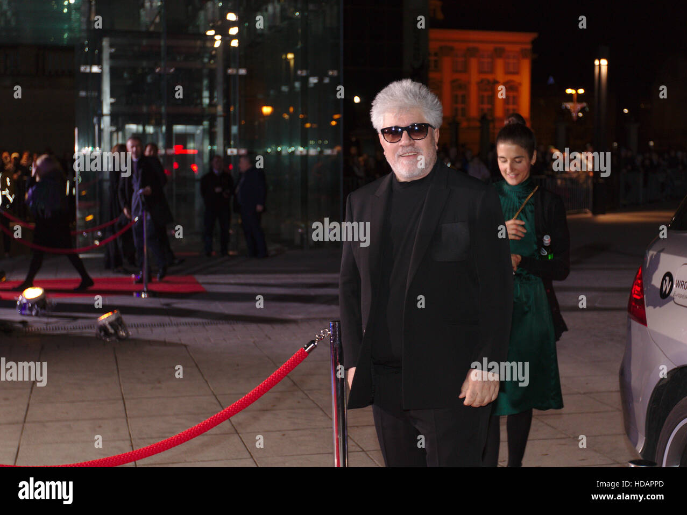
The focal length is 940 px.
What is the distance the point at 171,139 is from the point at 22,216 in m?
7.63

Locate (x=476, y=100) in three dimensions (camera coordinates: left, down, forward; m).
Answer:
(-11.07, -13.05, 77.78)

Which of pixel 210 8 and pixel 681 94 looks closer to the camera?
pixel 210 8

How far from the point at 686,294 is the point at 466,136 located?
7152cm

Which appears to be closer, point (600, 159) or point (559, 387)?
point (559, 387)

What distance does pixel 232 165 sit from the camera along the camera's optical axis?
1793 centimetres

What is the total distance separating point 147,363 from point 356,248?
5.17 metres

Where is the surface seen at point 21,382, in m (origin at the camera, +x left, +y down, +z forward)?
(2.56, 0.99, 7.43)

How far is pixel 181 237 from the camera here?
708 inches

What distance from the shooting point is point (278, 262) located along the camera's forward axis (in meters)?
16.2

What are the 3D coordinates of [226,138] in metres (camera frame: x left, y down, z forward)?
(2.24, -2.29, 17.99)

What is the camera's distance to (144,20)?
58.4ft

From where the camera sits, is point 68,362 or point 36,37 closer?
point 68,362

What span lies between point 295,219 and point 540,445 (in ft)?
44.3

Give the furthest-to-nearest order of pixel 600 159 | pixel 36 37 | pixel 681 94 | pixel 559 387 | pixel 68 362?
pixel 681 94
pixel 600 159
pixel 36 37
pixel 68 362
pixel 559 387

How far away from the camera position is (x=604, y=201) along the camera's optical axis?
1027 inches

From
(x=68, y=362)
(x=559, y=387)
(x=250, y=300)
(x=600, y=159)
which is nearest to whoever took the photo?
(x=559, y=387)

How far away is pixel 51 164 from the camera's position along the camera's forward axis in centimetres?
1223

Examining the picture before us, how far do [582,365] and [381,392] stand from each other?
507cm

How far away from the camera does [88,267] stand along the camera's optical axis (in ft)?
51.3

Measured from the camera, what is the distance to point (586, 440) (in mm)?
5852

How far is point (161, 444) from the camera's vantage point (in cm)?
410
